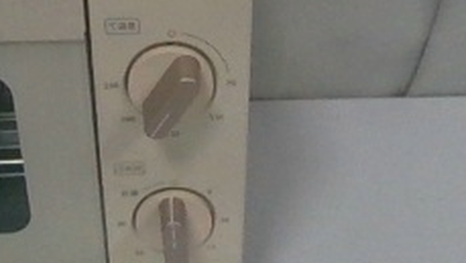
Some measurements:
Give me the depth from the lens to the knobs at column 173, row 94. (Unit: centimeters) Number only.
32.3
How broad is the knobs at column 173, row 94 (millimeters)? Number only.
34
